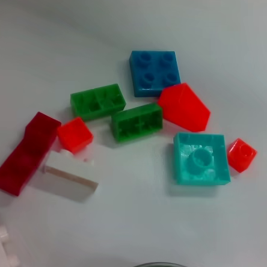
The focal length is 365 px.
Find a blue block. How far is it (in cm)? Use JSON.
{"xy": [154, 73], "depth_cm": 25.0}
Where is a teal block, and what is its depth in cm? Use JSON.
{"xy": [199, 158], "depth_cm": 23.0}
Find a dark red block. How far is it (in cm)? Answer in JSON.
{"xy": [26, 152], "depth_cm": 20.6}
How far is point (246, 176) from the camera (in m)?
0.241
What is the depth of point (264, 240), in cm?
22.6
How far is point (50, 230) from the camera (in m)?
0.202
